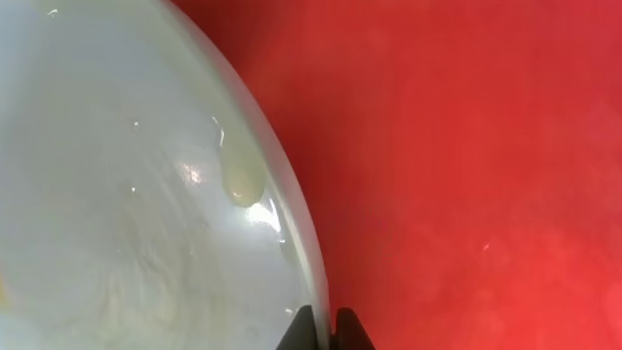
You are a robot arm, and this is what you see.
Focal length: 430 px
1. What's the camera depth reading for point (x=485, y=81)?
14.2 centimeters
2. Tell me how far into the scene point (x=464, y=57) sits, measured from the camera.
14.5 centimeters
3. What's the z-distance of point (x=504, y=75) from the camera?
14.1 centimeters
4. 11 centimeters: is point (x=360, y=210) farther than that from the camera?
yes
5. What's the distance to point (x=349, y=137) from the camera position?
15.4 centimeters
